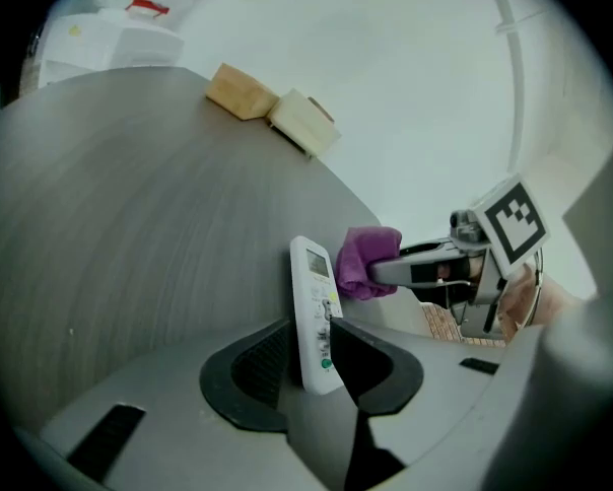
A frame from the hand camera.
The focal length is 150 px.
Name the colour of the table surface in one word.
Grey
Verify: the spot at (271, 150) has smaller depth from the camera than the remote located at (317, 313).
no
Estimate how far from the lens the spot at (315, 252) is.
14.0 centimeters
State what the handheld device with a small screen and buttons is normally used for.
It is normally used to control an appliance from a distance.
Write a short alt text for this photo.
Grippers holding a remote and a cloth
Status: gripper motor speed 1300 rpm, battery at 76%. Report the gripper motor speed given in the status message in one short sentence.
The gripper motor speed is 1300 rpm.
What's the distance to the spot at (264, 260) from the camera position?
12.7 centimeters
